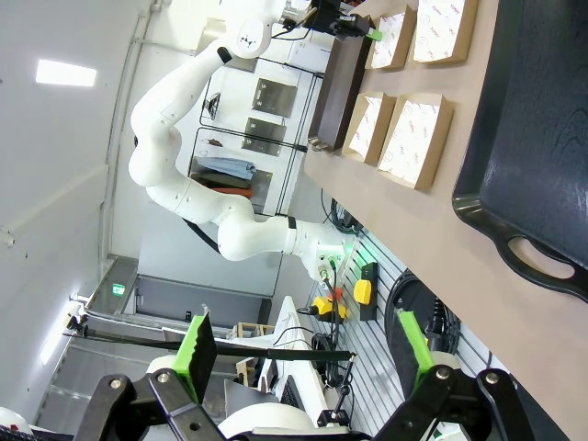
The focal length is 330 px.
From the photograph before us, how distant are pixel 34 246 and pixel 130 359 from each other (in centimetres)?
144.9

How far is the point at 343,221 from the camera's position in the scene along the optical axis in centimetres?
102.3

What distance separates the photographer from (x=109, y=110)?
132.30 inches

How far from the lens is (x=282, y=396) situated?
1.114 meters

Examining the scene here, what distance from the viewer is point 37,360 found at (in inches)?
89.25

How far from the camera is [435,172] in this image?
0.447 m

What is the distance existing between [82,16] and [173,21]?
1.717m

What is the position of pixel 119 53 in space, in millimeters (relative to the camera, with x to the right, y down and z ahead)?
(-2042, -1996, 3067)

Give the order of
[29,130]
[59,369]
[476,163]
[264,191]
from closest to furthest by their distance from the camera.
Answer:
[476,163] < [29,130] < [59,369] < [264,191]

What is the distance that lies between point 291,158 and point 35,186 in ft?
10.264

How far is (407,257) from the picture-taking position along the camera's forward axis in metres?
0.481

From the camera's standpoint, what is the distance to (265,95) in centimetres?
403.2

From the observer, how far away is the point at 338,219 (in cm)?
104.8

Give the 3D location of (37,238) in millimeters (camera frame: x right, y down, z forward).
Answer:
(-2277, 88, 2278)

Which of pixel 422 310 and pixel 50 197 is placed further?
pixel 50 197

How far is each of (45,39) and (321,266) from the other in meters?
2.485

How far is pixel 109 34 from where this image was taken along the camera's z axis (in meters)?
2.629

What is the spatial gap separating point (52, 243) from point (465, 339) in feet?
11.050

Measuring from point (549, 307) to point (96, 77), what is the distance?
3.728m

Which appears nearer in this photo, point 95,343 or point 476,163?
point 476,163

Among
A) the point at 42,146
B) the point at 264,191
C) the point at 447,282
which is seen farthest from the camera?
the point at 264,191

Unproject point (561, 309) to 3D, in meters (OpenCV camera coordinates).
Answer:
(0.232, 0.071, 0.222)

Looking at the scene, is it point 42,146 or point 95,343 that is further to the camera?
point 95,343
